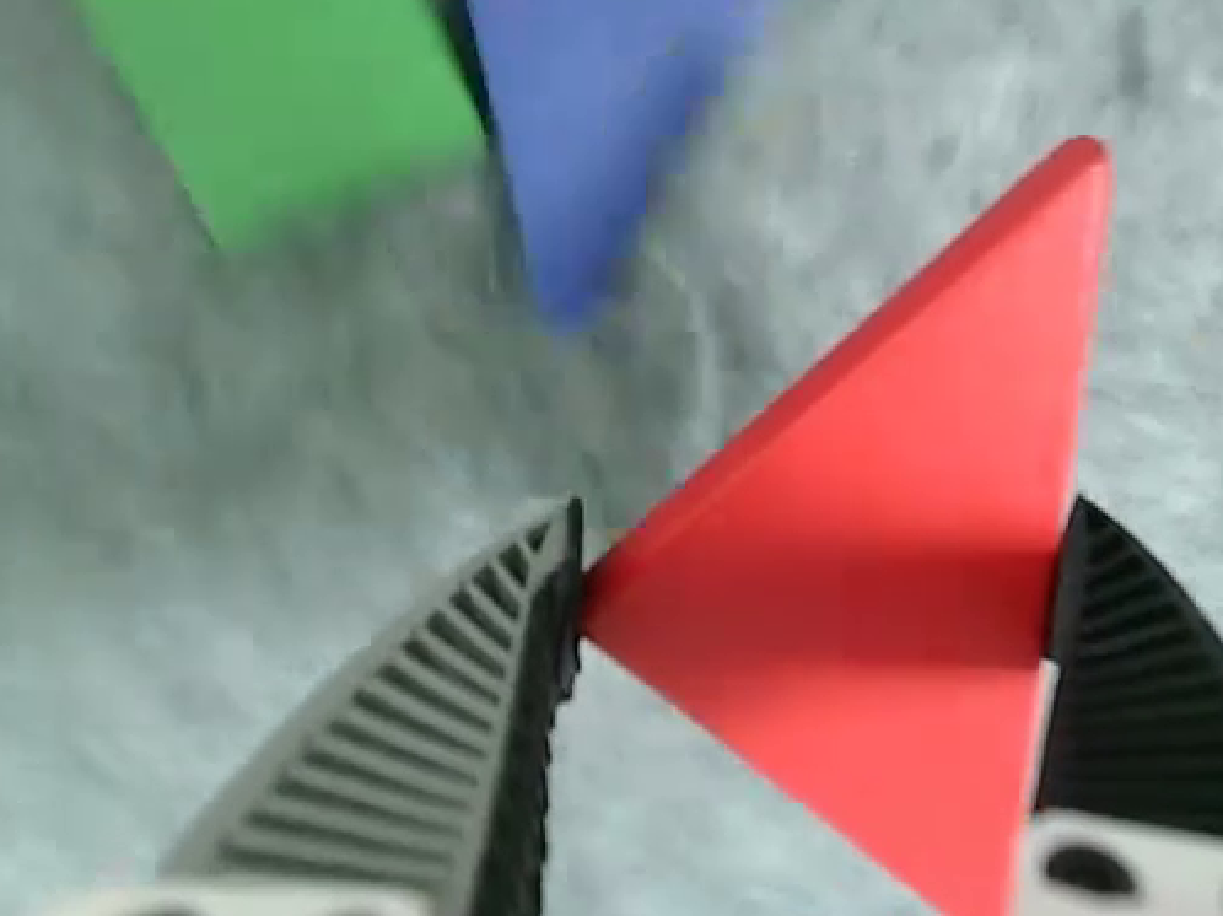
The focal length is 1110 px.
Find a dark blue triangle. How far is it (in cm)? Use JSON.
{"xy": [612, 25], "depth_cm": 14.1}
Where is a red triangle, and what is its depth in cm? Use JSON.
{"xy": [831, 597], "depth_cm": 12.0}
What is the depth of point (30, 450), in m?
0.154
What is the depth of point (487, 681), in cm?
9.5
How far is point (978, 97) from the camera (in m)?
0.155
